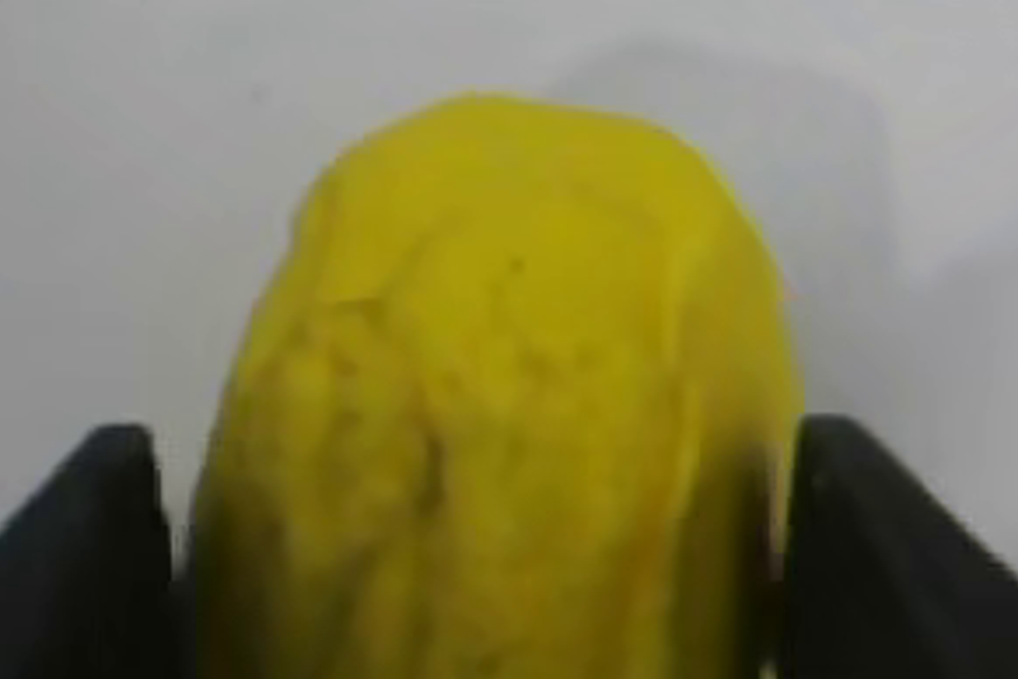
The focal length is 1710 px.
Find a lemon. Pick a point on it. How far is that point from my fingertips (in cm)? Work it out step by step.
Where the fingertips would meet: at (467, 543), depth ≈ 12.1 cm
Lemon: at (488, 526), depth ≈ 10.4 cm
Forward = object depth - fingertip depth = 10.4 - 12.1 = -1.7 cm
Right of the fingertips ≈ 0.1 cm
Down from the fingertips ≈ -0.5 cm
Distance = √(forward² + right² + down²) = √((-1.7)² + 0.1² + (-0.5)²) = 1.8 cm
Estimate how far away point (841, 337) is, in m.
0.170
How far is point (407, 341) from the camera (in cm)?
10.8
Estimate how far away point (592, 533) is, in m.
0.105
